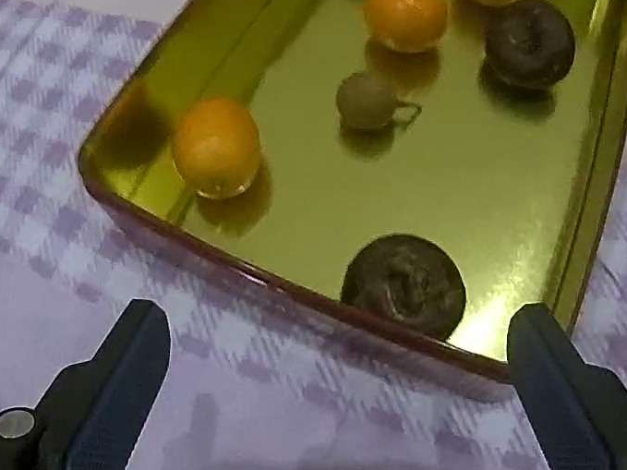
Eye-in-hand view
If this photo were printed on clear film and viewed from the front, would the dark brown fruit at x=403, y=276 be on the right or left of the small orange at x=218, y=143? right
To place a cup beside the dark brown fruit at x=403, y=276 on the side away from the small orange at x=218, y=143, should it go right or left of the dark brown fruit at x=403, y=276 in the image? right
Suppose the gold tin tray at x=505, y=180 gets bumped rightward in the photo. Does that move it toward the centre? no
